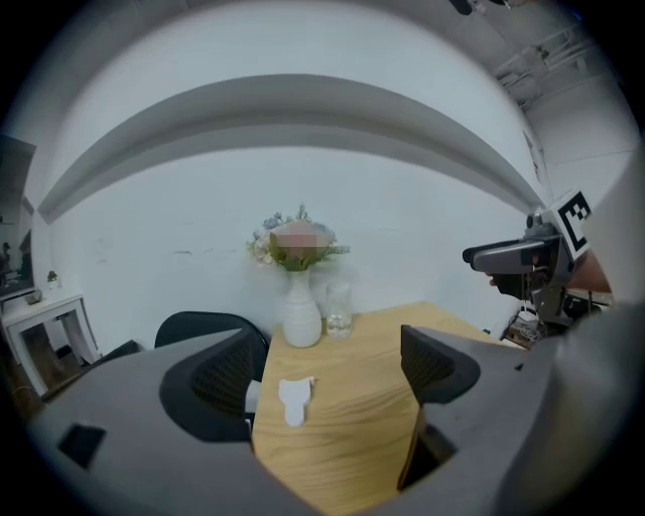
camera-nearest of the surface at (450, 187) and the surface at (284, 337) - The surface at (284, 337)
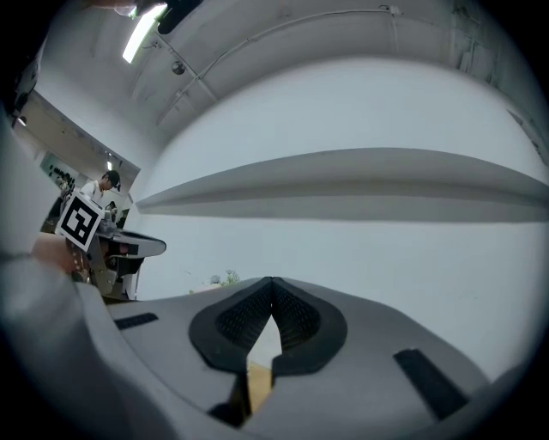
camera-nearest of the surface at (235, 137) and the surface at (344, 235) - The surface at (344, 235)
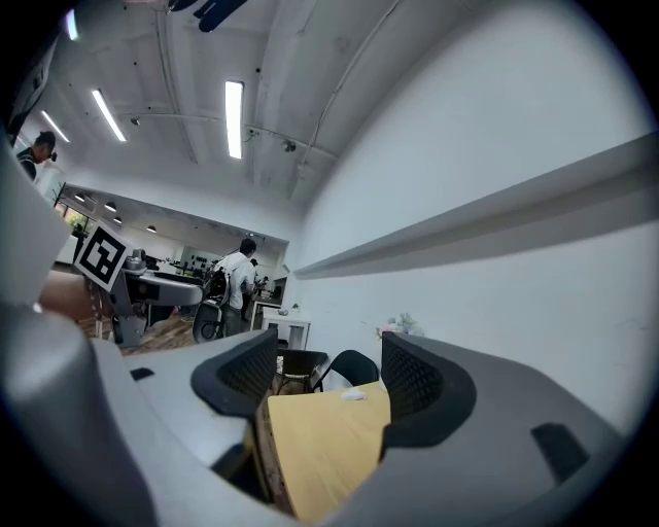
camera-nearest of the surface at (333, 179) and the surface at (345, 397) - The surface at (345, 397)
